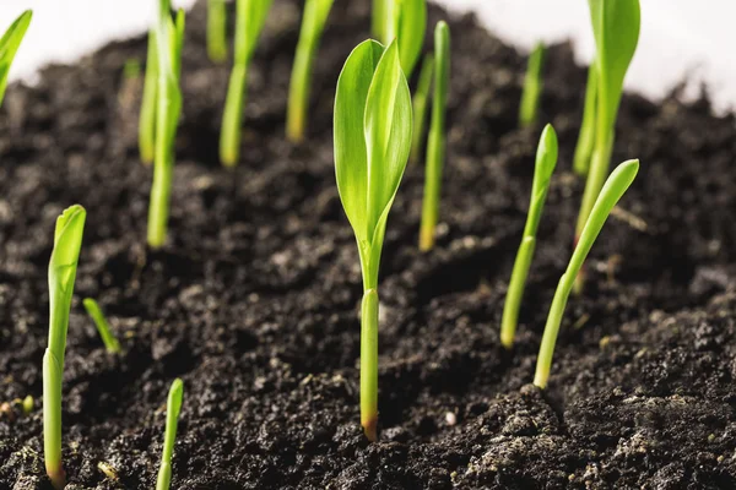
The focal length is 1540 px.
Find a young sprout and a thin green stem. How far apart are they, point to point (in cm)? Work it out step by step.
Young sprout: pixel (372, 180), depth ~ 28.3 cm
Thin green stem: pixel (437, 136), depth ~ 35.6 cm
Offset across the image ~ 2.0 cm
Depth offset = 35.6 - 28.3 = 7.3 cm
Distance = sqrt(offset across the image**2 + depth offset**2) = sqrt(2.0**2 + 7.3**2) = 7.6 cm
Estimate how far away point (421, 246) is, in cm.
38.4
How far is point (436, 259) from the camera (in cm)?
37.7
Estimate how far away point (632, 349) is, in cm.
33.2
